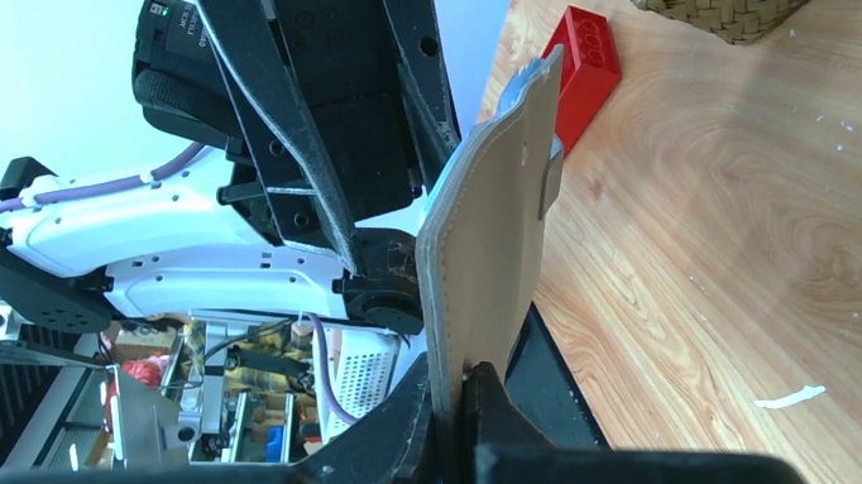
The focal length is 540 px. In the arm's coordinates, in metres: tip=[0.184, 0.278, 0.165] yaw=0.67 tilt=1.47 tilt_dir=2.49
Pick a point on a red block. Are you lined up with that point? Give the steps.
Red block: at (590, 75)
Going straight down, the gripper lands at: (845, 409)
Offset right in the image ≈ -0.091 m
Offset up in the image ≈ 0.246 m
Image right, in the arm's axes = (cos(yaw), sin(yaw)) = (cos(0.67), sin(0.67)) = (0.784, 0.621)
Image up, in the arm's axes = (-sin(yaw), cos(yaw)) = (-0.621, 0.784)
Move = offset right × image right + offset up × image up = -0.091 × (0.784, 0.621) + 0.246 × (-0.621, 0.784) = (-0.224, 0.136) m
Target = tip + move = (0.184, 0.278) + (-0.224, 0.136) = (-0.040, 0.414) m
Length of the move = √((-0.224)² + 0.136²) = 0.262 m
Lined up (within 0.02 m)? 0.262 ≥ 0.02, so no
